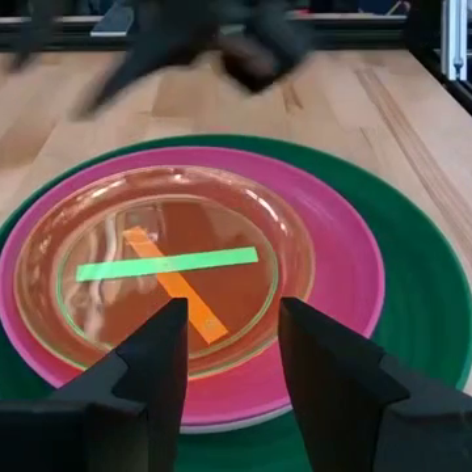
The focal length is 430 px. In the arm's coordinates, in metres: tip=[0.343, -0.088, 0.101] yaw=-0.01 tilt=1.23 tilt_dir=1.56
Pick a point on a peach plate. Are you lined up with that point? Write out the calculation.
Peach plate: at (274, 249)
Spot straight below the gripper: (219, 434)
Offset right in the picture ≈ 0.035 m
Offset up in the picture ≈ 0.104 m
Picture right, in the arm's axes = (cos(yaw), sin(yaw)) = (cos(-0.01), sin(-0.01)) = (1.000, -0.010)
Picture up, in the arm's axes = (-sin(yaw), cos(yaw)) = (0.010, 1.000)
Move = offset right · picture right + offset up · picture up = 0.035 · (1.000, -0.010) + 0.104 · (0.010, 1.000) = (0.036, 0.104) m
New position = tip + move = (0.343, -0.088) + (0.036, 0.104) = (0.379, 0.016) m
Length of the move = √(0.036² + 0.104²) = 0.110 m
Lined up (within 0.02 m)? 0.110 ≥ 0.02, so no
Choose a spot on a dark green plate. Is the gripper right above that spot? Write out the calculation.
Dark green plate: at (420, 302)
Spot straight below the gripper: (219, 434)
Offset right in the picture ≈ 0.108 m
Offset up in the picture ≈ 0.077 m
Picture right, in the arm's axes = (cos(yaw), sin(yaw)) = (cos(-0.01), sin(-0.01)) = (1.000, -0.010)
Picture up, in the arm's axes = (-sin(yaw), cos(yaw)) = (0.010, 1.000)
Move = offset right · picture right + offset up · picture up = 0.108 · (1.000, -0.010) + 0.077 · (0.010, 1.000) = (0.109, 0.076) m
New position = tip + move = (0.343, -0.088) + (0.109, 0.076) = (0.452, -0.012) m
Length of the move = √(0.109² + 0.076²) = 0.133 m
Lined up (within 0.02 m)? 0.133 ≥ 0.02, so no
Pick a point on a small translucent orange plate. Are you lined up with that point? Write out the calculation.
Small translucent orange plate: at (161, 283)
Spot straight below the gripper: (219, 434)
Offset right in the picture ≈ -0.026 m
Offset up in the picture ≈ 0.087 m
Picture right, in the arm's axes = (cos(yaw), sin(yaw)) = (cos(-0.01), sin(-0.01)) = (1.000, -0.010)
Picture up, in the arm's axes = (-sin(yaw), cos(yaw)) = (0.010, 1.000)
Move = offset right · picture right + offset up · picture up = -0.026 · (1.000, -0.010) + 0.087 · (0.010, 1.000) = (-0.025, 0.087) m
New position = tip + move = (0.343, -0.088) + (-0.025, 0.087) = (0.318, -0.001) m
Length of the move = √((-0.025)² + 0.087²) = 0.091 m
Lined up (within 0.02 m)? 0.091 ≥ 0.02, so no
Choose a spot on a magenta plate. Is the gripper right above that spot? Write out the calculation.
Magenta plate: at (333, 262)
Spot straight below the gripper: (219, 434)
Offset right in the picture ≈ 0.062 m
Offset up in the picture ≈ 0.087 m
Picture right, in the arm's axes = (cos(yaw), sin(yaw)) = (cos(-0.01), sin(-0.01)) = (1.000, -0.010)
Picture up, in the arm's axes = (-sin(yaw), cos(yaw)) = (0.010, 1.000)
Move = offset right · picture right + offset up · picture up = 0.062 · (1.000, -0.010) + 0.087 · (0.010, 1.000) = (0.063, 0.086) m
New position = tip + move = (0.343, -0.088) + (0.063, 0.086) = (0.406, -0.002) m
Length of the move = √(0.063² + 0.086²) = 0.107 m
Lined up (within 0.02 m)? 0.107 ≥ 0.02, so no
